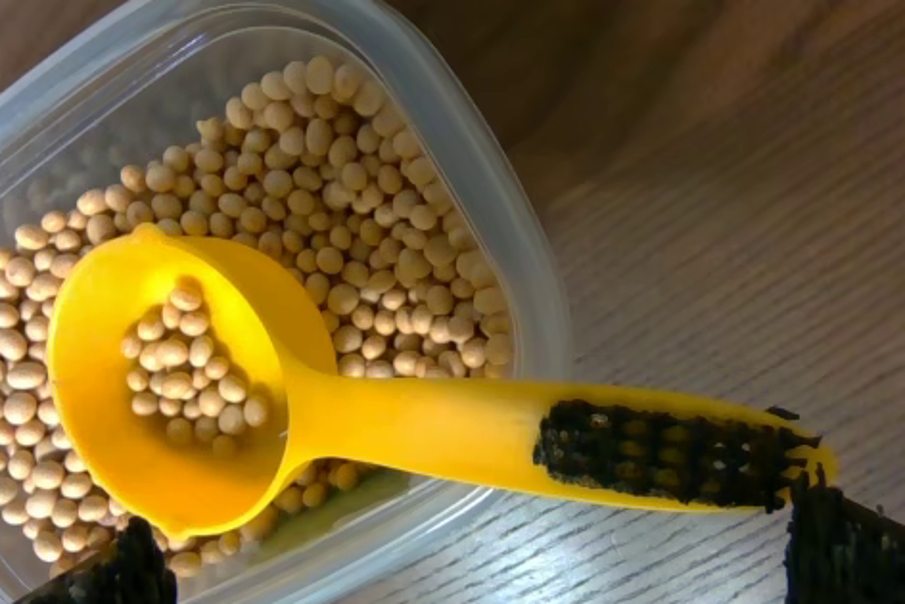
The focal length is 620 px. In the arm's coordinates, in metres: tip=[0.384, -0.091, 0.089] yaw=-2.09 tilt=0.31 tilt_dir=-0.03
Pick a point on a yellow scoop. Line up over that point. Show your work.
Yellow scoop: pixel (438, 428)
Going straight down, the gripper lands at: (479, 492)
Offset right in the image ≈ -0.008 m
Offset up in the image ≈ 0.015 m
Image right, in the arm's axes = (cos(yaw), sin(yaw)) = (cos(-2.09), sin(-2.09)) = (-0.496, -0.868)
Image up, in the arm's axes = (-sin(yaw), cos(yaw)) = (0.868, -0.496)
Move = offset right × image right + offset up × image up = -0.008 × (-0.496, -0.868) + 0.015 × (0.868, -0.496) = (0.017, 0.000) m
Goal = tip + move = (0.384, -0.091) + (0.017, 0.000) = (0.401, -0.091) m
Distance to move = √(0.017² + 0.000²) = 0.017 m
Lined up before the move (within 0.02 m)? 0.017 < 0.02, so yes
